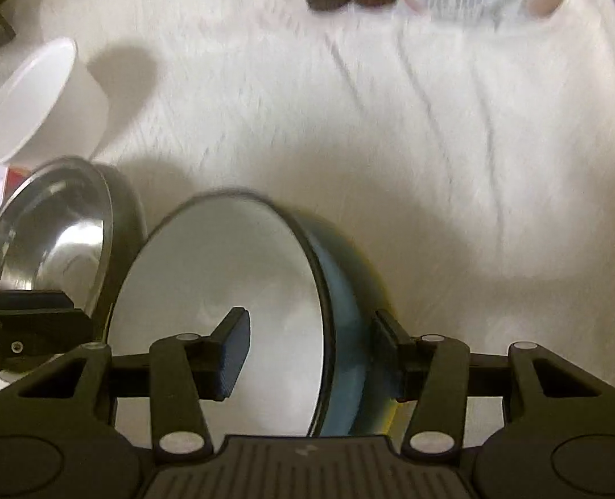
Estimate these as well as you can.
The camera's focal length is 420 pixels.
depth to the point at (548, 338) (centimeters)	20
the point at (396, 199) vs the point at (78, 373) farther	point at (396, 199)
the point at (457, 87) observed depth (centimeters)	27
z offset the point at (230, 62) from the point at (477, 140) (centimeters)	10
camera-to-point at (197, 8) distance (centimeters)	37
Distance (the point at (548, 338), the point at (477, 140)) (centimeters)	13
